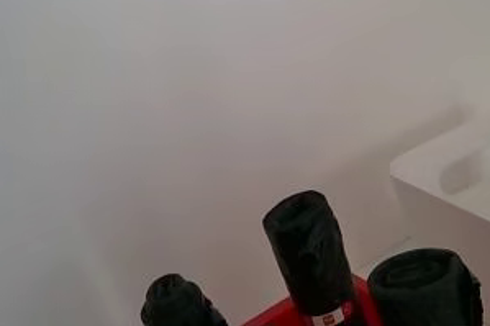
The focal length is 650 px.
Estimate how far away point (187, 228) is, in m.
0.548
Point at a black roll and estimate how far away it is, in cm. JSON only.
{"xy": [302, 228], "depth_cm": 39.6}
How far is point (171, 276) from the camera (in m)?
0.380
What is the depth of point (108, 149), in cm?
50.4
